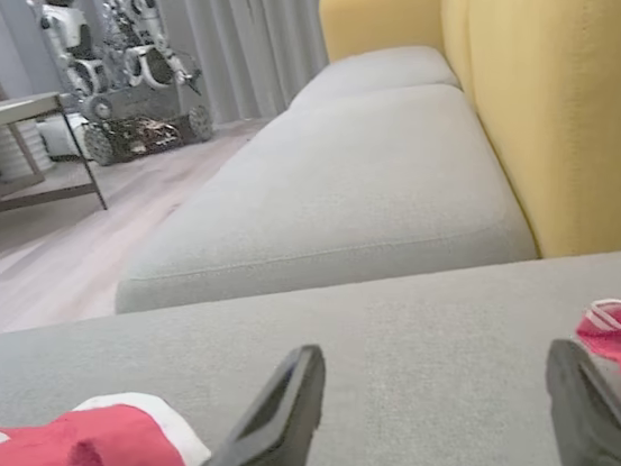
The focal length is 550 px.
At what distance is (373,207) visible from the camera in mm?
755

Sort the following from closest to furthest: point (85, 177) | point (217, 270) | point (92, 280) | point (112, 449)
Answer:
point (112, 449) < point (217, 270) < point (92, 280) < point (85, 177)

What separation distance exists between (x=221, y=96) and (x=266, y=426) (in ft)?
13.646

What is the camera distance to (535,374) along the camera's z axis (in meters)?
0.313

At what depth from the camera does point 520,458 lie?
0.844 ft

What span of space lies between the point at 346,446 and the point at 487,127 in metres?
0.975

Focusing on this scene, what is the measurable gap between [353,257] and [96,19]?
12.758ft

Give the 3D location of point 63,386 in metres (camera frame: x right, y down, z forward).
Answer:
(-0.185, 0.118, 0.449)

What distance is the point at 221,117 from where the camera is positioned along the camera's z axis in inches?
163.57

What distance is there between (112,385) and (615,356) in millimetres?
350

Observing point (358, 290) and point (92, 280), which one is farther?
point (92, 280)

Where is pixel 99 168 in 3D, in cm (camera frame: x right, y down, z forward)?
(-116.4, -34.1, 350.3)

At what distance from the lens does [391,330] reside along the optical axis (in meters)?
0.402

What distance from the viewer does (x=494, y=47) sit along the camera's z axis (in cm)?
98.8

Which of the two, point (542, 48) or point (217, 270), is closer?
point (542, 48)

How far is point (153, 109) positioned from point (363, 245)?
3.173m

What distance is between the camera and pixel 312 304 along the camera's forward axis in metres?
0.485

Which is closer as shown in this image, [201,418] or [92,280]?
[201,418]

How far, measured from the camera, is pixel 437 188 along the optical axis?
76.9 cm

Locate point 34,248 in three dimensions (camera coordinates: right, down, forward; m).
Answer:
(-0.995, 0.072, 2.271)

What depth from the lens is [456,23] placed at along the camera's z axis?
1878 mm

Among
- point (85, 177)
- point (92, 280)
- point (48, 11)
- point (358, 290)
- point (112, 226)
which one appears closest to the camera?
point (358, 290)

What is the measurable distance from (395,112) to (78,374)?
0.965 m
